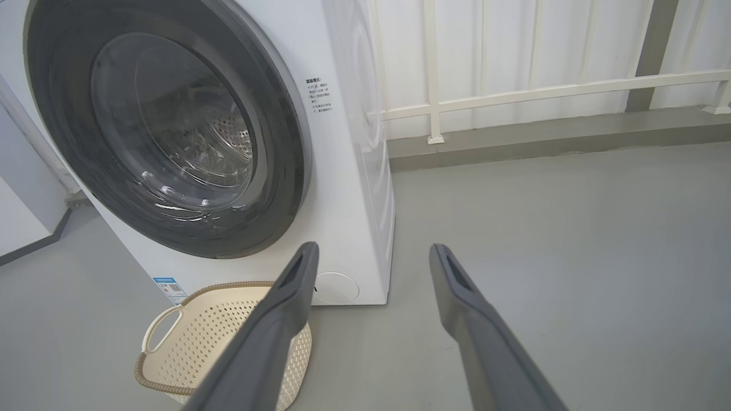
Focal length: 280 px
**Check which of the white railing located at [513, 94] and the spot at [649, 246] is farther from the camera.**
the white railing located at [513, 94]

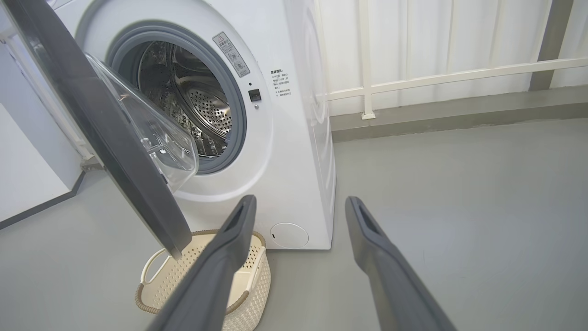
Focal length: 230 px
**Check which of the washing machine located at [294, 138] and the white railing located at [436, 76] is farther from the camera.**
the white railing

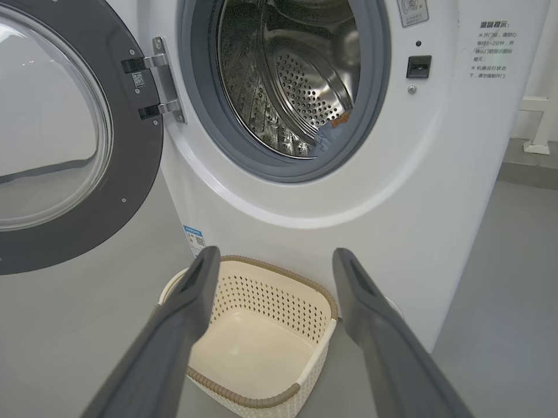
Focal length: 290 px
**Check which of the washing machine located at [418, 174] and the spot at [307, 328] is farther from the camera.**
the spot at [307, 328]

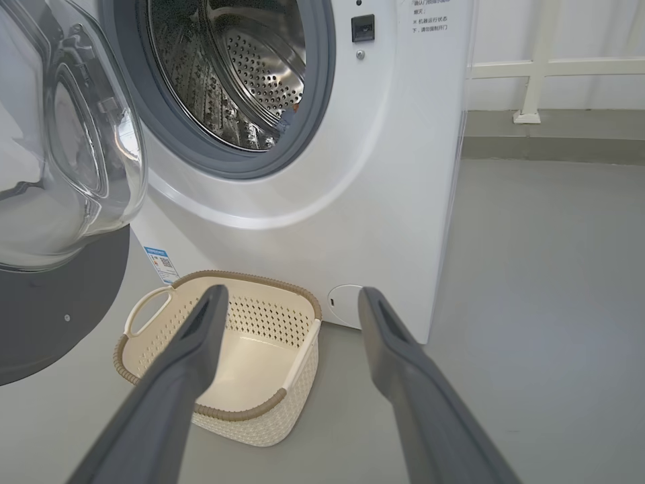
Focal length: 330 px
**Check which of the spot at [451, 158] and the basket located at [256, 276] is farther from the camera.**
the basket located at [256, 276]

